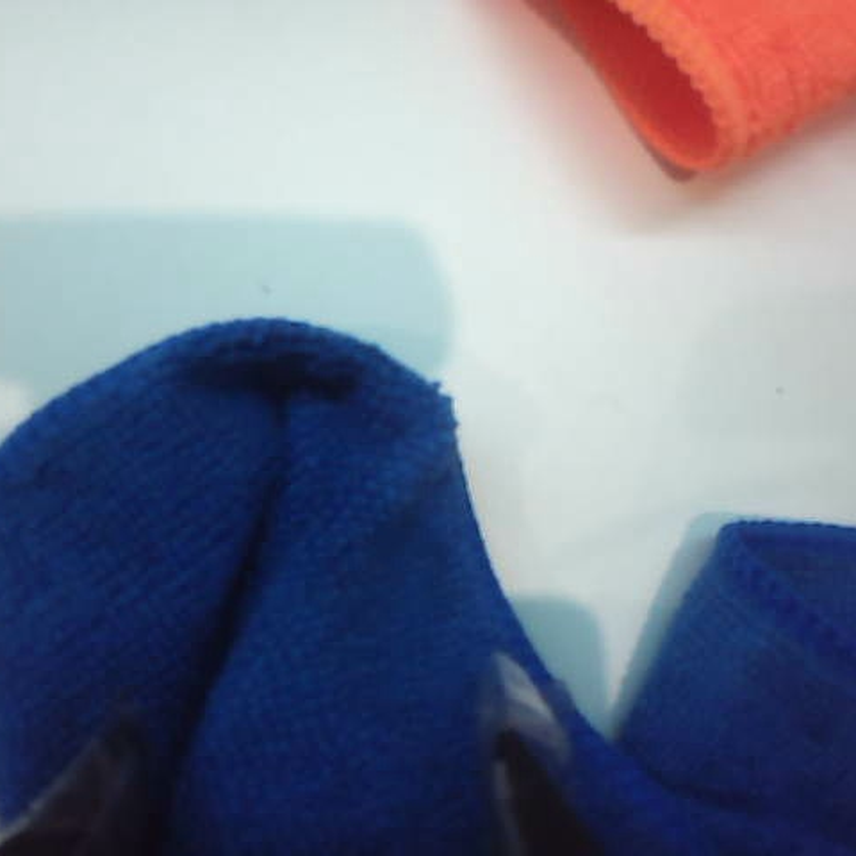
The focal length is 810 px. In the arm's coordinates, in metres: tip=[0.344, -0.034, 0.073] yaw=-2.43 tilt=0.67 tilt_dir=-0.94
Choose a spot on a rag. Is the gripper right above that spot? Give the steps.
Rag: pixel (254, 605)
Spot straight below the gripper: (313, 747)
Error right in the picture ≈ -0.009 m
Error up in the picture ≈ 0.017 m
Picture right, in the arm's axes = (cos(yaw), sin(yaw)) = (cos(-2.43), sin(-2.43)) = (-0.757, -0.653)
Picture up, in the arm's axes = (-sin(yaw), cos(yaw)) = (0.653, -0.757)
Move = error right × picture right + error up × picture up = -0.009 × (-0.757, -0.653) + 0.017 × (0.653, -0.757) = (0.018, -0.007) m
New position = tip + move = (0.344, -0.034) + (0.018, -0.007) = (0.362, -0.041) m
Length of the move = √(0.018² + (-0.007)²) = 0.019 m
Lined up (within 0.02 m)? 0.019 < 0.02, so yes
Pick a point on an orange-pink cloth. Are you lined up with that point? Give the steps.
Orange-pink cloth: pixel (733, 72)
Spot straight below the gripper: (313, 747)
Error right in the picture ≈ 0.060 m
Error up in the picture ≈ 0.099 m
Picture right, in the arm's axes = (cos(yaw), sin(yaw)) = (cos(-2.43), sin(-2.43)) = (-0.757, -0.653)
Picture up, in the arm's axes = (-sin(yaw), cos(yaw)) = (0.653, -0.757)
Move = error right × picture right + error up × picture up = 0.060 × (-0.757, -0.653) + 0.099 × (0.653, -0.757) = (0.019, -0.114) m
New position = tip + move = (0.344, -0.034) + (0.019, -0.114) = (0.363, -0.148) m
Length of the move = √(0.019² + (-0.114)²) = 0.116 m
Lined up (within 0.02 m)? 0.116 ≥ 0.02, so no
